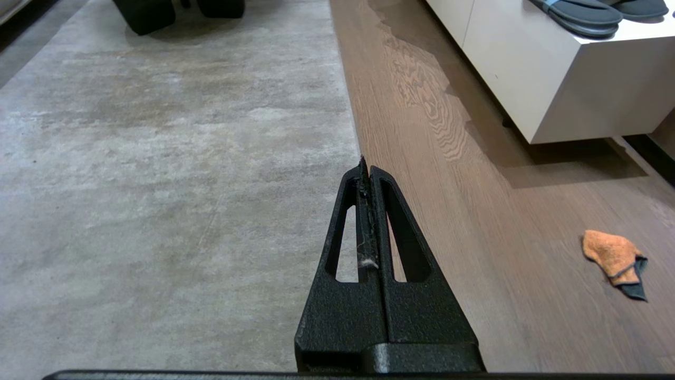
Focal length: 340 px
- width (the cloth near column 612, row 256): 10.1 cm
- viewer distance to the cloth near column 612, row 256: 81.9 cm
